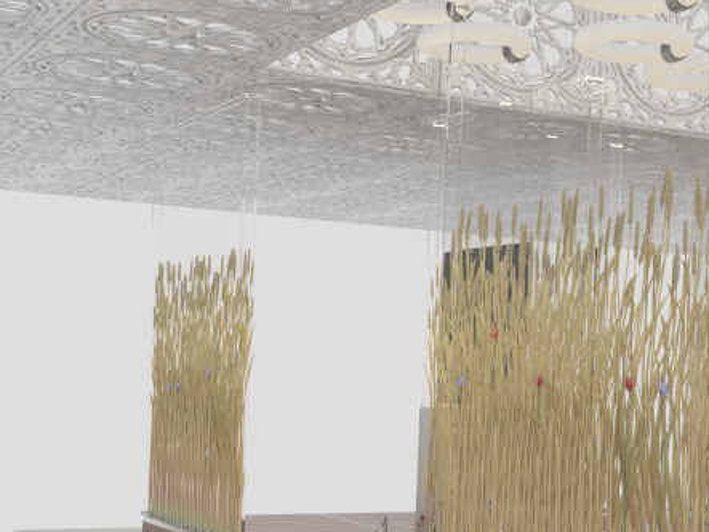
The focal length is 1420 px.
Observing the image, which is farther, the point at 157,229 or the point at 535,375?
the point at 157,229

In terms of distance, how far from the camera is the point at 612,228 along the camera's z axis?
4848 mm

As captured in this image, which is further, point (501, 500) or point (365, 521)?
point (365, 521)

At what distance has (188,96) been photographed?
31.4ft

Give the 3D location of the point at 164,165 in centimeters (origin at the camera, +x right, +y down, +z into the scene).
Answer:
(-126, -66, 977)

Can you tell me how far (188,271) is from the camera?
30.1 ft

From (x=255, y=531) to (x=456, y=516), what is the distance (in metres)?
3.55

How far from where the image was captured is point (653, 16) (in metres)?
4.72

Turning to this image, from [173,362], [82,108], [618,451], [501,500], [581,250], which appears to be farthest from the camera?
[82,108]

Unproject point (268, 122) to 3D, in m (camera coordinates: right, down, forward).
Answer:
(-0.61, -1.02, 10.42)

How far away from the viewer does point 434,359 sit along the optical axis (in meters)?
8.71

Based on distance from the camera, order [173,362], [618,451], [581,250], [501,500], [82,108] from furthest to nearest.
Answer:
[82,108] → [173,362] → [501,500] → [581,250] → [618,451]

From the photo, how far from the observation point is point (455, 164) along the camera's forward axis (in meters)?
5.94

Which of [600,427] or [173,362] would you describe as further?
[173,362]

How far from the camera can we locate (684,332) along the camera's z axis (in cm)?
443

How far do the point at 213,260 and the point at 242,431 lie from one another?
1.10m

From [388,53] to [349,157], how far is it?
2929mm

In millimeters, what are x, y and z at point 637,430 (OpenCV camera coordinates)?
(937, 542, 4621)

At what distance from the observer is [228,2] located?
709cm

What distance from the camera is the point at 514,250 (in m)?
5.45

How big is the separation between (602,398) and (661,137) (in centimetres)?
91

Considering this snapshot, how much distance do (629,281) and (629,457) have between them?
594mm

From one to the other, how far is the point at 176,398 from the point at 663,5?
5.31m
